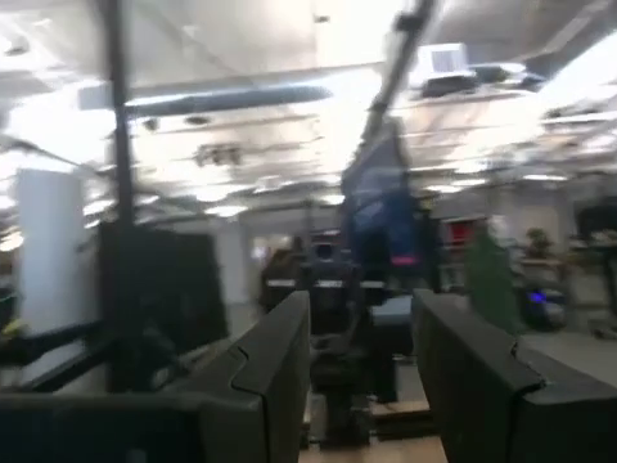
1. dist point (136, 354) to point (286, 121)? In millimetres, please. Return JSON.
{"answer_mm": 3760}
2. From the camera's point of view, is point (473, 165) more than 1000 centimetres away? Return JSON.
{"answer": false}
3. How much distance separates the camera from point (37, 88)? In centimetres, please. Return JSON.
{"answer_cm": 343.2}
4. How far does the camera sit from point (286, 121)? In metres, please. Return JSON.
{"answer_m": 4.267}
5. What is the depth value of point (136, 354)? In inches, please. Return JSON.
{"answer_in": 29.7}
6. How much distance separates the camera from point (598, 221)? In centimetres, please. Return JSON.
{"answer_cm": 435.8}
